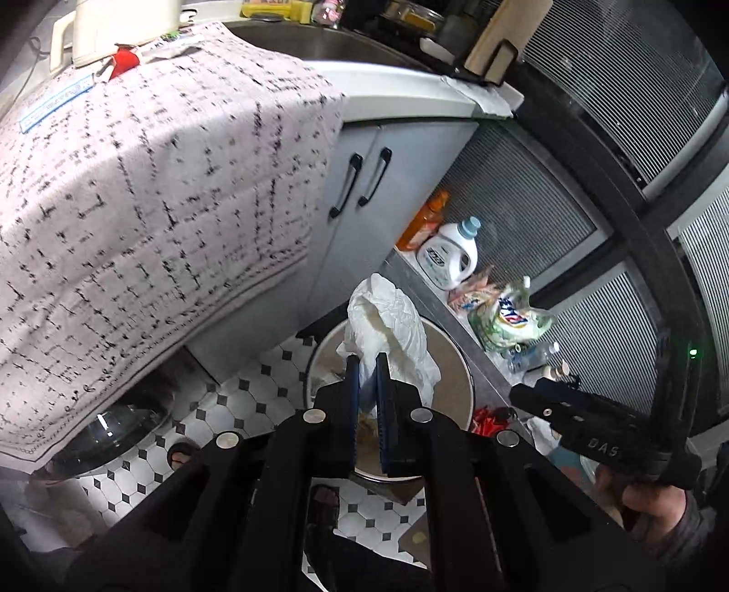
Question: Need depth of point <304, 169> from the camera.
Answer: 26.8 cm

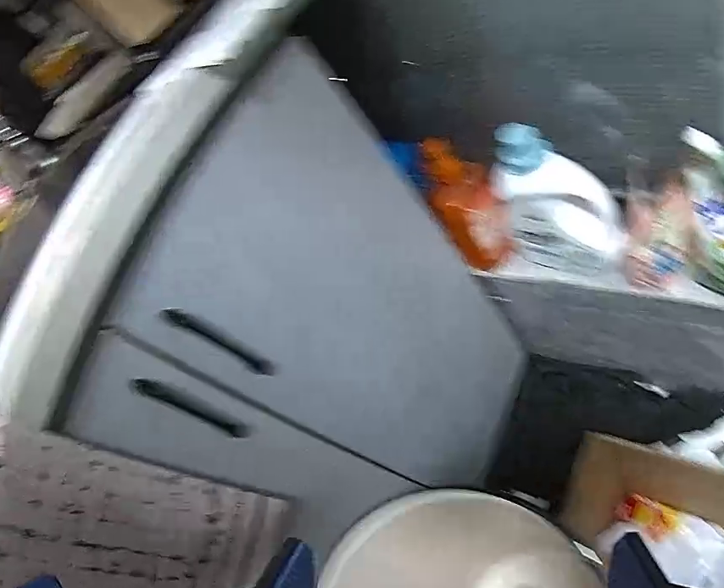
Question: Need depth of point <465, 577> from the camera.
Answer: 45.2 cm

